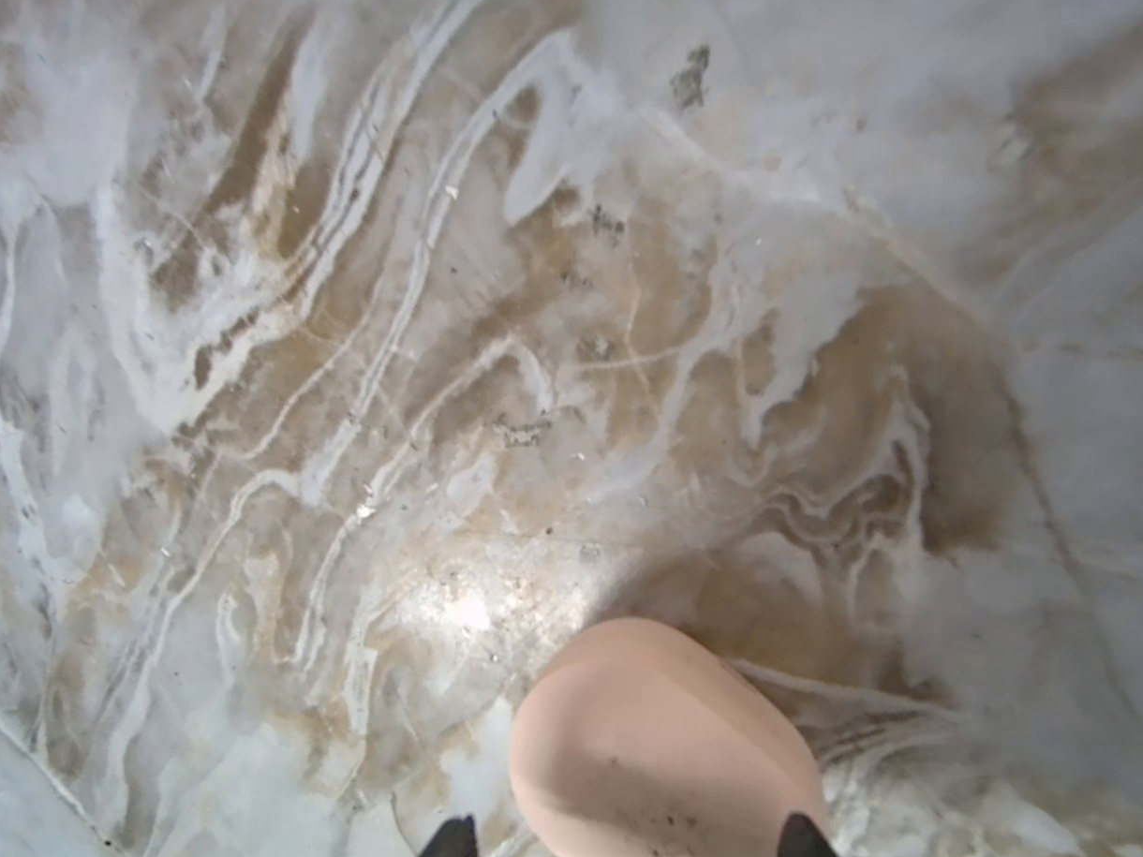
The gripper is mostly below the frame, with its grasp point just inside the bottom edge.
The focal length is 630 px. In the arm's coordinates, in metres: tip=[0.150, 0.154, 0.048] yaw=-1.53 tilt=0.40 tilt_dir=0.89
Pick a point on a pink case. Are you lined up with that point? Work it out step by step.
Pink case: pixel (649, 715)
Going straight down, the gripper lands at: (637, 817)
Gap right in the image: about 0.001 m
Gap up in the image: about 0.015 m
Image right, in the arm's axes = (cos(yaw), sin(yaw)) = (cos(-1.53), sin(-1.53)) = (0.041, -0.999)
Image up, in the arm's axes = (-sin(yaw), cos(yaw)) = (0.999, 0.041)
Move = gap right * image right + gap up * image up = 0.001 * (0.041, -0.999) + 0.015 * (0.999, 0.041) = (0.015, 0.000) m
Goal = tip + move = (0.150, 0.154) + (0.015, 0.000) = (0.165, 0.154) m
Distance to move = sqrt(0.015^2 + 0.000^2) = 0.015 m
Lined up (within 0.02 m)? 0.015 < 0.02, so yes
